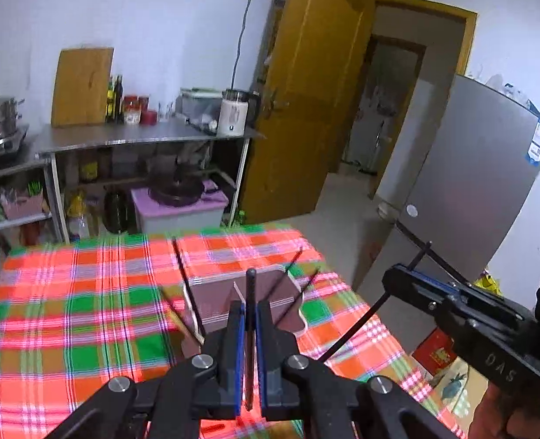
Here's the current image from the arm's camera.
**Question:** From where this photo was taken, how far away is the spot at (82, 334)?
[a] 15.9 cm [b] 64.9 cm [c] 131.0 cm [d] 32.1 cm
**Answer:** d

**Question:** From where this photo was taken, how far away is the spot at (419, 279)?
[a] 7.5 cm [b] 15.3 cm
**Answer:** b

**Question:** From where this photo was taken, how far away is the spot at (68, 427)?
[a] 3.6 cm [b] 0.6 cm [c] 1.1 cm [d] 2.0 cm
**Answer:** a

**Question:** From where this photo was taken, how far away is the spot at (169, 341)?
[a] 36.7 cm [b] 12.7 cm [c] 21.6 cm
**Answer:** a

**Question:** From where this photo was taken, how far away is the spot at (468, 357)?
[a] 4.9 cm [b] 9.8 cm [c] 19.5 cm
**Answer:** b

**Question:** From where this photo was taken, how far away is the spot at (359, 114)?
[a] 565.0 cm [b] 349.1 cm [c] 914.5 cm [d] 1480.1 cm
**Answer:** b

